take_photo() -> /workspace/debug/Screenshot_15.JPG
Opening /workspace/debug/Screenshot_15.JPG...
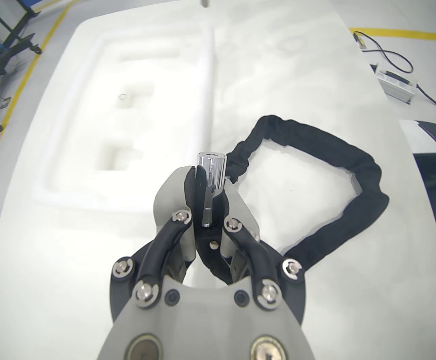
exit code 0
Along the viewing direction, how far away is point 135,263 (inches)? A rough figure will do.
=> 3
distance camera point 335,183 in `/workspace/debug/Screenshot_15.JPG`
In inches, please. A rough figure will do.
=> 7
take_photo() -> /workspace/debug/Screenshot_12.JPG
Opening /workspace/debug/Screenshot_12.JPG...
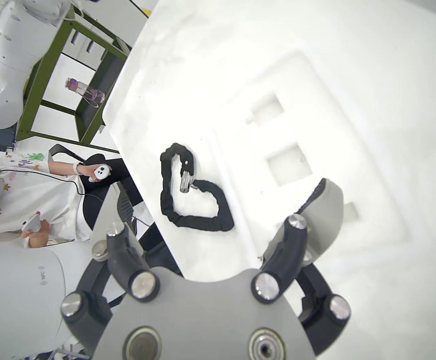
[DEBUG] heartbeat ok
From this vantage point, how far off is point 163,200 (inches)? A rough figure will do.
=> 15
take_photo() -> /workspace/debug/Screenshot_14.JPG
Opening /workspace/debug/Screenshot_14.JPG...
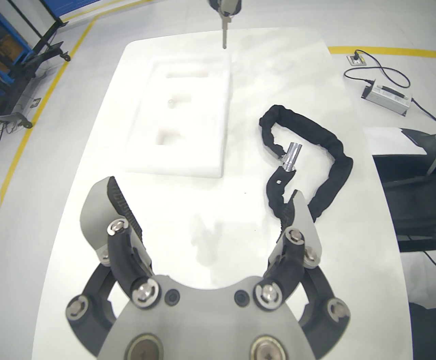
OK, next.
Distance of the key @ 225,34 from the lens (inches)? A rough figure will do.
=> 10
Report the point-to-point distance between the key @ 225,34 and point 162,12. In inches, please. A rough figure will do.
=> 95
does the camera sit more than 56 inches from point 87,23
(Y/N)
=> Y
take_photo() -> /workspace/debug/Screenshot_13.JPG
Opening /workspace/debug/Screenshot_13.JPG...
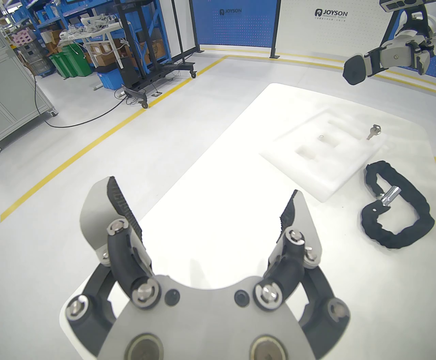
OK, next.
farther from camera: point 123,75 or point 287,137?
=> point 123,75
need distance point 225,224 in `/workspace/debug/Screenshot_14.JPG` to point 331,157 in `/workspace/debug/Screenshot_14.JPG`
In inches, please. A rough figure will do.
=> 9
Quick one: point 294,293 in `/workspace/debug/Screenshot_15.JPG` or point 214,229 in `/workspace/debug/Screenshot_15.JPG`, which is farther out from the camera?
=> point 214,229 in `/workspace/debug/Screenshot_15.JPG`
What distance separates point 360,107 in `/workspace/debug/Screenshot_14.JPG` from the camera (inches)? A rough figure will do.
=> 37
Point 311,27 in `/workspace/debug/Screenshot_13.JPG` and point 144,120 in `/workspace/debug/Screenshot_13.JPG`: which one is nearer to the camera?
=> point 144,120 in `/workspace/debug/Screenshot_13.JPG`
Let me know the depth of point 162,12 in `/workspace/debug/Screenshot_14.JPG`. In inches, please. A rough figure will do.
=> 71
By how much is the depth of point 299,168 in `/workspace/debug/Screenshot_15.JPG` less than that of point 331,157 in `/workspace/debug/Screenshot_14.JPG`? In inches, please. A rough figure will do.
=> 4
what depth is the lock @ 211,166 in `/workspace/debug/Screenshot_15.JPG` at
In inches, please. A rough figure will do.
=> 4
